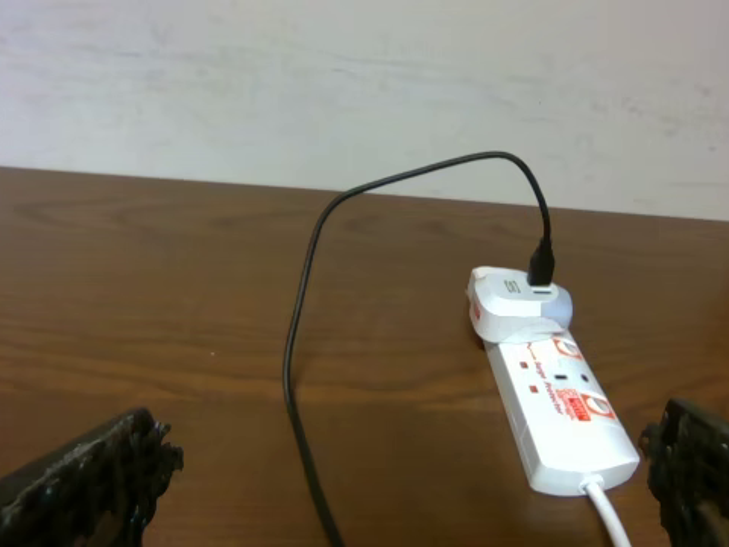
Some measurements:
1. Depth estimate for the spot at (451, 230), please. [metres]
About 0.543 m.
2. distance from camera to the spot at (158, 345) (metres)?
Approximately 0.356 m.
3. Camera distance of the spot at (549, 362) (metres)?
Estimated at 0.330 m.
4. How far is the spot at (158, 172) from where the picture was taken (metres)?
I'd estimate 0.603 m.
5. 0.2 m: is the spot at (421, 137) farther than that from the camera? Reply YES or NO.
YES.
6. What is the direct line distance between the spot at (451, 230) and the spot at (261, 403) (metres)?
The distance is about 0.308 m.
